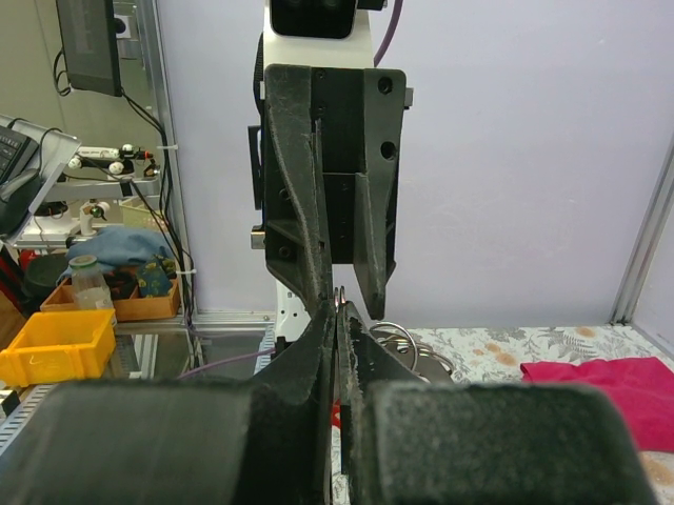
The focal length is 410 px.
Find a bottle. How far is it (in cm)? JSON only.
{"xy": [92, 295], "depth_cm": 79.2}
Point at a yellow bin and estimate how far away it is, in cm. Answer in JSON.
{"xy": [40, 360], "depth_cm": 67.8}
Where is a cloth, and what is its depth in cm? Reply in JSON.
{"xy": [637, 383], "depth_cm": 72.4}
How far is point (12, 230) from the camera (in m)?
0.56
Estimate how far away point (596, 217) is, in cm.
89.7
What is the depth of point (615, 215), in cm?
89.7
